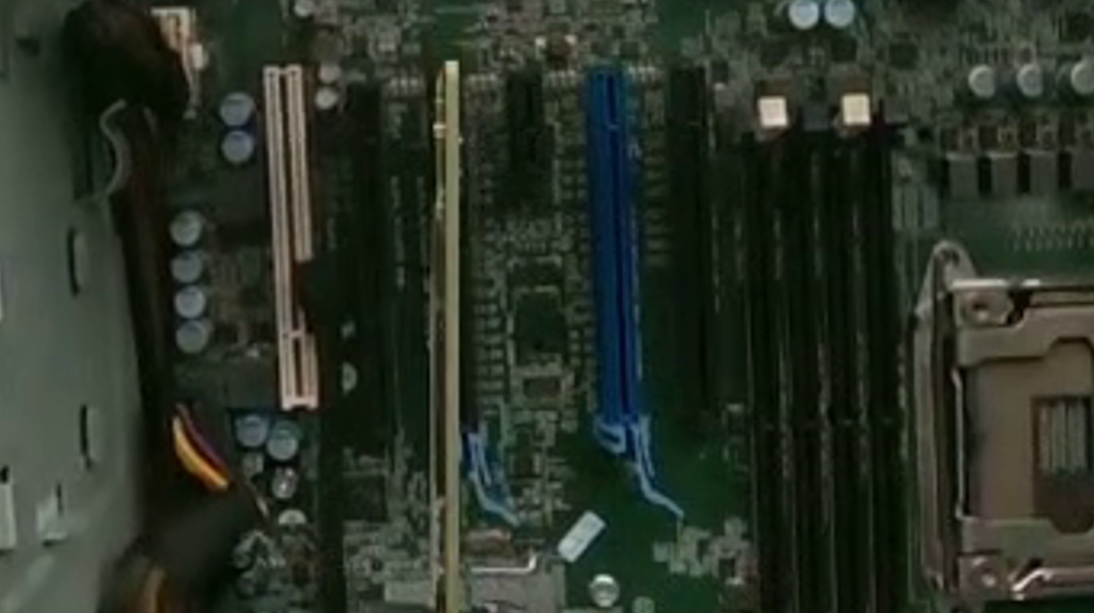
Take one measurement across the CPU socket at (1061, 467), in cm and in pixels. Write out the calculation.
Real span ≈ 8.3 cm
Opposite edges: (1053, 282), (1068, 599)
Apparent span = √((1068 - 1053)² + (599 - 282)²) = 317 px
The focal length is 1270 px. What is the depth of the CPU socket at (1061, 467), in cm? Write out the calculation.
Depth = focal length · real span / apparent span = 1270 · 8.3 / 317 = 33.3 cm
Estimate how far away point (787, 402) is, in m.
0.328
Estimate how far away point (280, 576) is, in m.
0.334
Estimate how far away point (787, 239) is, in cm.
32.6
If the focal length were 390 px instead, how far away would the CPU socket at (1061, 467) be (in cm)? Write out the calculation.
Depth = focal length · real span / apparent span = 390 · 8.3 / 317 = 10.2 cm
